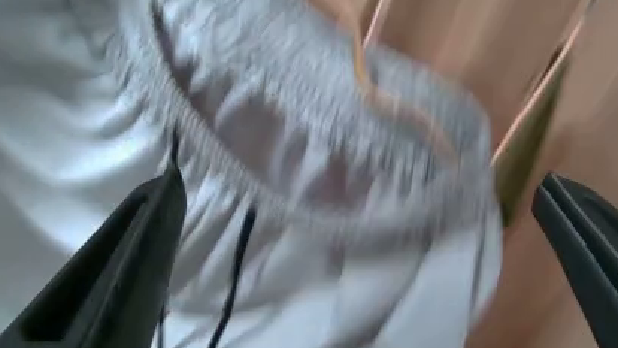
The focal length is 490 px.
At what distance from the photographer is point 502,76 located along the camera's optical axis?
0.700 metres

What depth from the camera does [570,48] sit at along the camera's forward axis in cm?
63.7

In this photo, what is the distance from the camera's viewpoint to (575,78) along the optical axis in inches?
25.44

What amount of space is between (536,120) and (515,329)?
40.2cm

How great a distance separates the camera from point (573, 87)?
0.652 meters

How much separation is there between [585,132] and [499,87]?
0.133 m

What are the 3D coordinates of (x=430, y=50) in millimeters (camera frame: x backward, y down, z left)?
(-762, -190, -188)

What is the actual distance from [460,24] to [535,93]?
146mm

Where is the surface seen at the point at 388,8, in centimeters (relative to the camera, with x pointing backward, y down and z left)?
(-75.2, -24.8, -12.2)

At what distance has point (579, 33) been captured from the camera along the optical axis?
624 millimetres

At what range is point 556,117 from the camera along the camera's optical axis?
682 mm

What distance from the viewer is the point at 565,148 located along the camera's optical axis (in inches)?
27.19

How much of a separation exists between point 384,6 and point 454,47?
12.2cm

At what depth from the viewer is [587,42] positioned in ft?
2.037

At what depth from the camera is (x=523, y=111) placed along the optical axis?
70.6 cm

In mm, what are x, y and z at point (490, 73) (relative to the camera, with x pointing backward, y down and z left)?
(-709, -144, -263)
